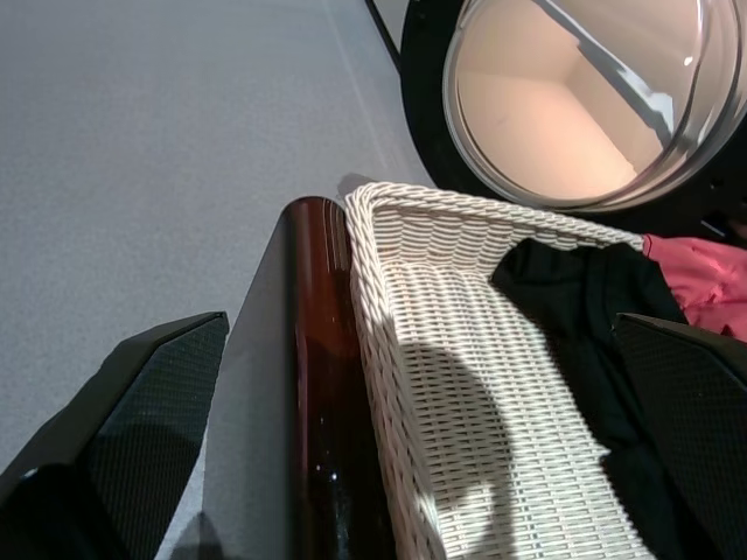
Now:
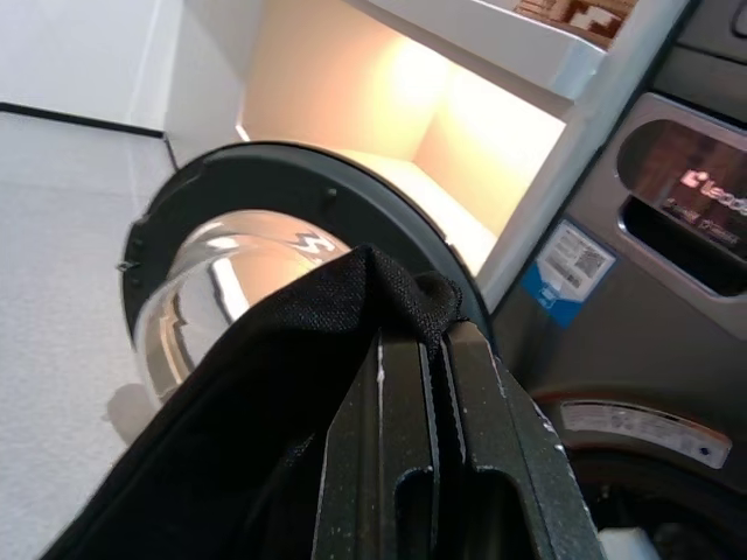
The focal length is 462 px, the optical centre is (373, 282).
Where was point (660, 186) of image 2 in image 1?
out of view
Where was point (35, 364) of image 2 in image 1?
[278, 148]
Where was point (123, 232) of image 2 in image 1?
[323, 45]
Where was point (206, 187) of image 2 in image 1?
out of view
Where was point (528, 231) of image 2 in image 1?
out of view
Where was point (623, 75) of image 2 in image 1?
out of view
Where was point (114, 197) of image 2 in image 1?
[310, 12]
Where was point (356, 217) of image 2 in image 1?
out of view
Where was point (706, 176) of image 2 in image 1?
out of view
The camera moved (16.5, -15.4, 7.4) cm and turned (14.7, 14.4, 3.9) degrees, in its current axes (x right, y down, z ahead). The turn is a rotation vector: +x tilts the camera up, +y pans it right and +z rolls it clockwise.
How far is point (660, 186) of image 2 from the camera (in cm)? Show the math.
In image 1: out of view, so can't triangulate
Depth by eye ≈ 32.2 cm
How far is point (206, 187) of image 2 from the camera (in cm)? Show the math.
In image 1: out of view, so can't triangulate
Depth by eye ≈ 42.5 cm
